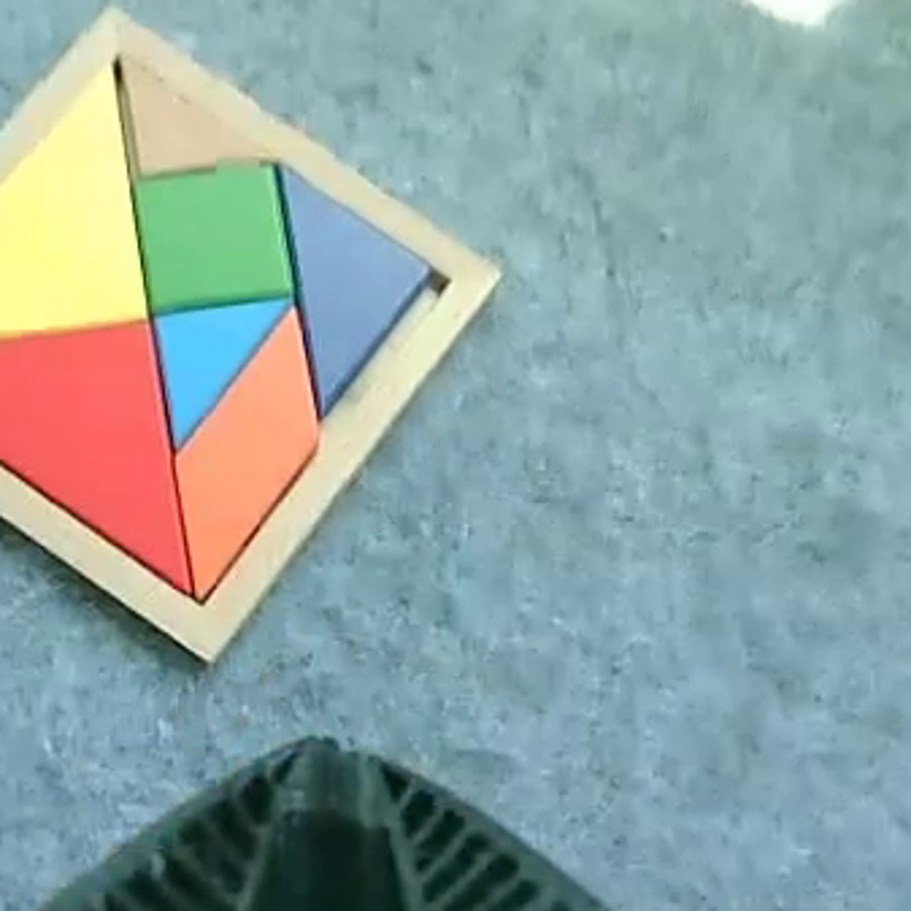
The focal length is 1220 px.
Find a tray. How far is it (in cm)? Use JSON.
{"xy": [14, 493], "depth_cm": 28.6}
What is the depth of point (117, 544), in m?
0.286
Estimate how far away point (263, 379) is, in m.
0.291
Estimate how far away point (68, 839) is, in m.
0.279
